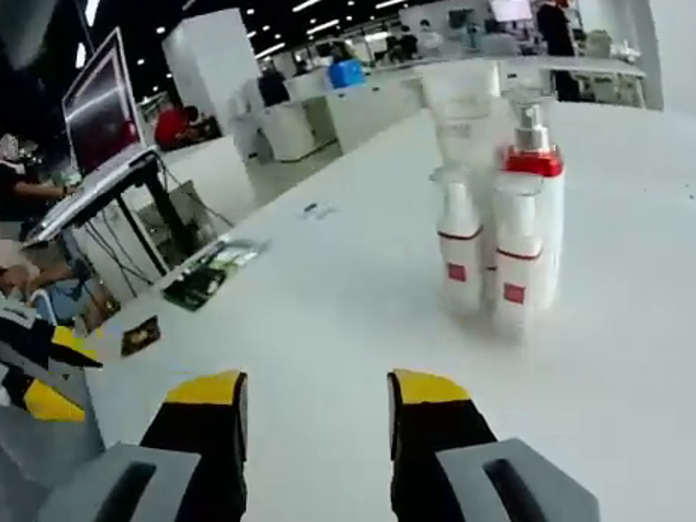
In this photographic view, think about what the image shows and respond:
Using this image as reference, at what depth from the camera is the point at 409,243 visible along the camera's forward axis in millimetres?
363

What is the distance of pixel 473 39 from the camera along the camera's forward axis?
3906mm

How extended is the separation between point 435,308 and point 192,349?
0.248 meters

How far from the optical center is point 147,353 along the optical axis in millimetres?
309

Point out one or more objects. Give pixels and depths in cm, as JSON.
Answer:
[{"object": "red-collared pump", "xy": [503, 234], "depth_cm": 16.9}]

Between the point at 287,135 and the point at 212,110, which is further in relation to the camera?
the point at 212,110

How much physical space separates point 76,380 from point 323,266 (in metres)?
0.366

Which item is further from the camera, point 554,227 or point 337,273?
point 337,273

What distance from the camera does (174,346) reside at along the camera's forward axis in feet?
1.028

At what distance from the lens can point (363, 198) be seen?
0.496 metres

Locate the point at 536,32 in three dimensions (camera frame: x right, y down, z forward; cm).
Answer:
(282.0, -312.8, 307.2)

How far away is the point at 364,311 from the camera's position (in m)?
0.293

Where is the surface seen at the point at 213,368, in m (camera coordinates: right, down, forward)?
(-0.126, 0.106, 0.275)

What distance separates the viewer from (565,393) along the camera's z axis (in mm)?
166

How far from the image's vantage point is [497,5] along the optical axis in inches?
124.42

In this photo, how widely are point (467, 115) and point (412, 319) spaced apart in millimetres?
169

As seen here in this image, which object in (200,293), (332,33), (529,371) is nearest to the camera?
(529,371)

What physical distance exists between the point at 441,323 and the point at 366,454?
12.3 cm
